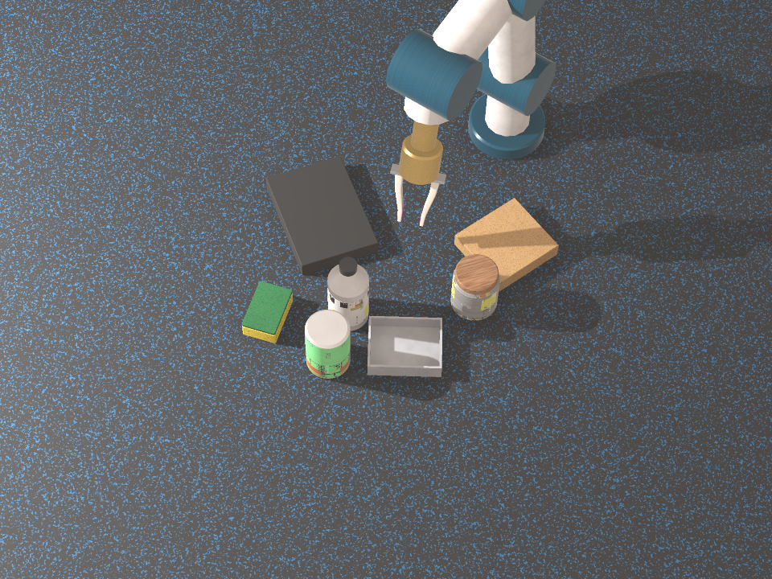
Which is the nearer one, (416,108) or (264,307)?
(416,108)

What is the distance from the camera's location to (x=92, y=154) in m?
3.302

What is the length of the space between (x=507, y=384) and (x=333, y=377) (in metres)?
0.292

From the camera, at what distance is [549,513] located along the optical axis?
116.22 inches

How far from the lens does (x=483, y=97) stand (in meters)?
3.337

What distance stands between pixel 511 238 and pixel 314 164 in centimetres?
37.5

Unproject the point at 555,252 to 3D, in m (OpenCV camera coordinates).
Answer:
(0.294, -0.064, 3.196)

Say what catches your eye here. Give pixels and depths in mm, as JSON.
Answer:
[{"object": "box", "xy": [322, 215], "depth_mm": 3204}, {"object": "bottle", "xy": [349, 292], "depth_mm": 3023}]

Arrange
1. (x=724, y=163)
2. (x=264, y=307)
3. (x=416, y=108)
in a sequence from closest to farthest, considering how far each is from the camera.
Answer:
(x=416, y=108) → (x=264, y=307) → (x=724, y=163)

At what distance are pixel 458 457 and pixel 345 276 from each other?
13.78 inches

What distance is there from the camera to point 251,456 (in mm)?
2997

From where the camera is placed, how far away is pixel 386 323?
122.68 inches

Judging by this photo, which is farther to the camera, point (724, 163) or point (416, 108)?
point (724, 163)

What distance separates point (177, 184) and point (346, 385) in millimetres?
505

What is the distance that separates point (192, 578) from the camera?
2.885 m

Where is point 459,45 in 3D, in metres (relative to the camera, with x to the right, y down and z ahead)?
(0.115, -0.381, 2.868)

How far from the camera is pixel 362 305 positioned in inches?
120.67

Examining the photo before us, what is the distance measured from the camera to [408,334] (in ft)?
10.221
